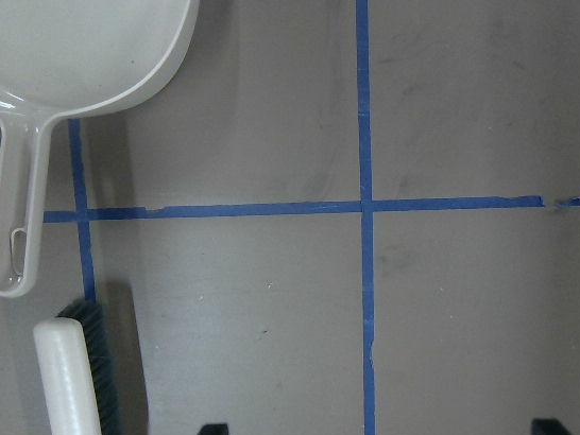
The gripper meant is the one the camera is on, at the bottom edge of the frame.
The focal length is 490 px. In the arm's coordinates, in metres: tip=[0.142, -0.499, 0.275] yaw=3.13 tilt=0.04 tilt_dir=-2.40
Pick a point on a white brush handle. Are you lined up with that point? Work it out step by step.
White brush handle: at (60, 340)
Going straight down, the gripper lands at: (349, 296)
Error right in the image ≈ -0.229 m
Error up in the image ≈ -0.021 m
Image right, in the arm's axes = (cos(yaw), sin(yaw)) = (cos(3.13), sin(3.13)) = (-1.000, 0.012)
Image up, in the arm's axes = (-sin(yaw), cos(yaw)) = (-0.012, -1.000)
Move = error right × image right + error up × image up = -0.229 × (-1.000, 0.012) + (-0.021) × (-0.012, -1.000) = (0.229, 0.018) m
Goal = tip + move = (0.142, -0.499) + (0.229, 0.018) = (0.371, -0.481) m
Distance to move = √(0.229² + 0.018²) = 0.230 m
Lined up (within 0.02 m)? 0.230 ≥ 0.02, so no
